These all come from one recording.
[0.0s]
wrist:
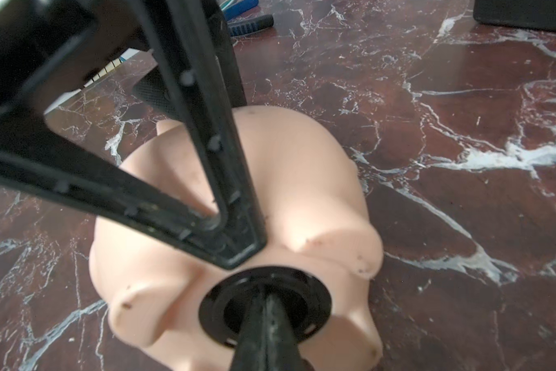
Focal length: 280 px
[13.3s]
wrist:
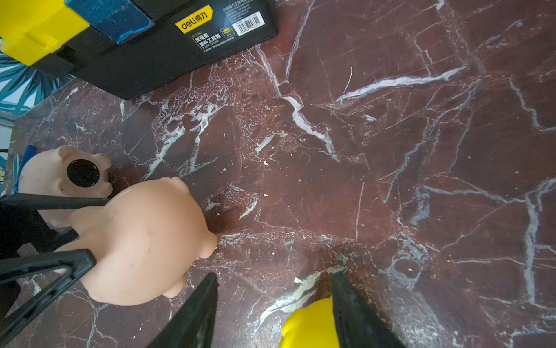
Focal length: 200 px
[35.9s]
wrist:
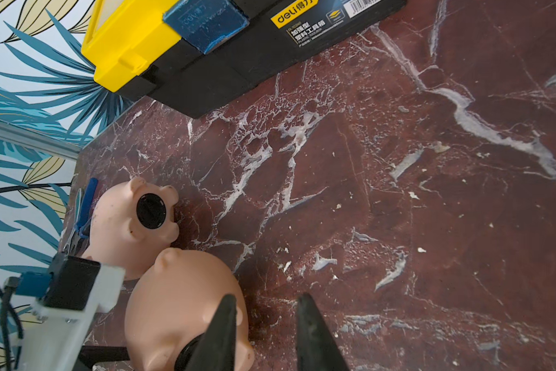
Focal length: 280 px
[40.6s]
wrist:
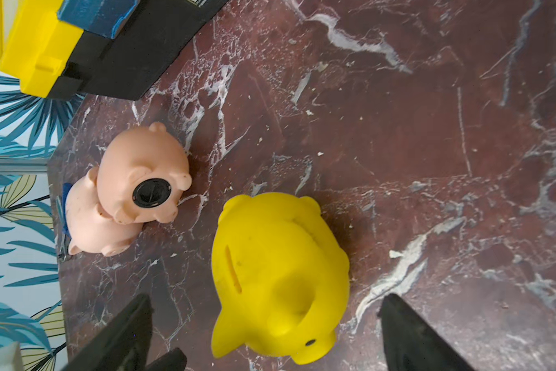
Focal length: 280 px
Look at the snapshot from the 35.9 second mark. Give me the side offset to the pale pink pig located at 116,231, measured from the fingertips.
left: 17.8 cm
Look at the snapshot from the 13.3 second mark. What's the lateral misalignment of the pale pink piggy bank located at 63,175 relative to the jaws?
left: 32.1 cm
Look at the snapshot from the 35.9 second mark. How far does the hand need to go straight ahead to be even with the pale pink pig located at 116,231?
~19.0 cm
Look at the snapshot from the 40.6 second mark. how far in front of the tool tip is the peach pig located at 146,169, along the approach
~19.7 cm
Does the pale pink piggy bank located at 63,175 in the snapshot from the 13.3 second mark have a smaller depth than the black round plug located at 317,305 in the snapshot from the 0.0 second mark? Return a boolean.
false
